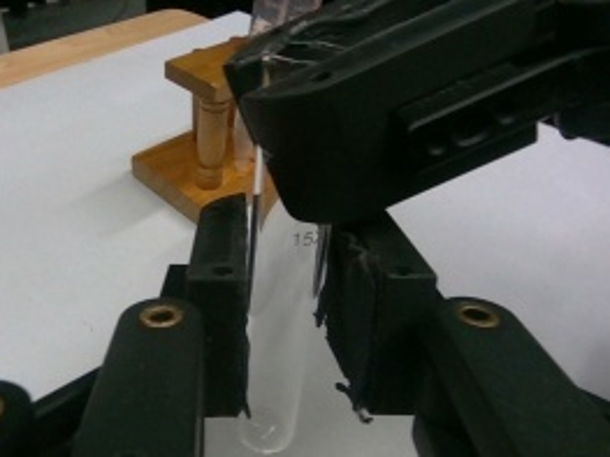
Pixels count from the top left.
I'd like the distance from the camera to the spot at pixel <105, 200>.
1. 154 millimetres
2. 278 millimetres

2

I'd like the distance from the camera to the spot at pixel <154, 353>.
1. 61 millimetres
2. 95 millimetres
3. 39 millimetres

1

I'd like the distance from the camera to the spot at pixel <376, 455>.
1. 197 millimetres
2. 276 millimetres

1

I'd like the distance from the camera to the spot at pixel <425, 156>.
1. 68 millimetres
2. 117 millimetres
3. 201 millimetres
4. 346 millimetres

1

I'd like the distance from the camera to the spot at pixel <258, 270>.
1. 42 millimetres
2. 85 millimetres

2

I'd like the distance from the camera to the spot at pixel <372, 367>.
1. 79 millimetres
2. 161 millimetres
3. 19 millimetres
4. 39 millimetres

1

